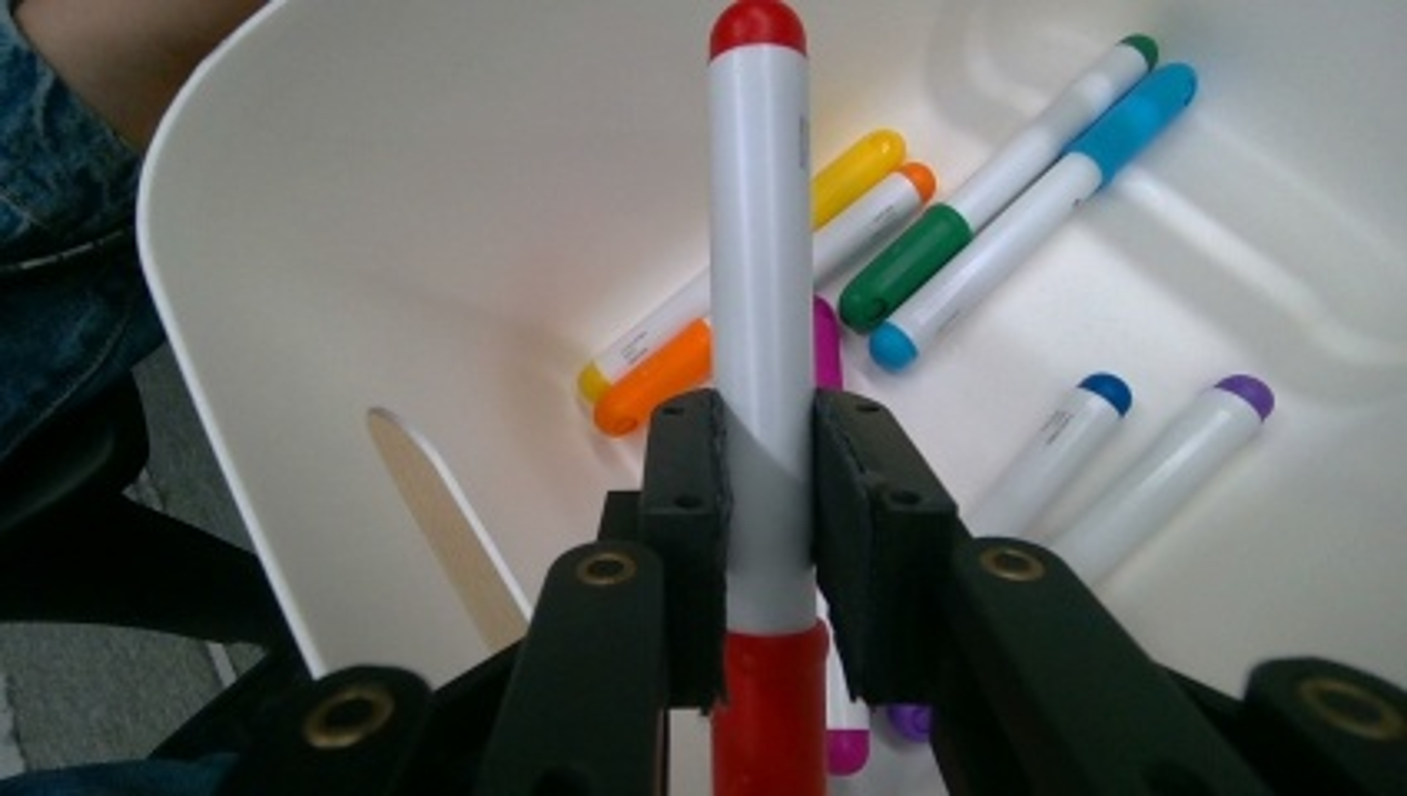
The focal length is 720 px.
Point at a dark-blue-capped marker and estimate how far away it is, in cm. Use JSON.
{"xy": [1070, 432], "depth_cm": 21.0}
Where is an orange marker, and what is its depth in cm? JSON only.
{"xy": [665, 376], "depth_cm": 23.0}
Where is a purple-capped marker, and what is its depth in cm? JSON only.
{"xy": [1189, 449], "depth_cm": 20.2}
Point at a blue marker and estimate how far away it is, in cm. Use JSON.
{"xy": [1063, 164], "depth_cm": 22.8}
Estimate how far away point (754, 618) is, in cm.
8.8
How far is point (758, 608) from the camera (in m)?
0.087
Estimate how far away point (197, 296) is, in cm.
11.7
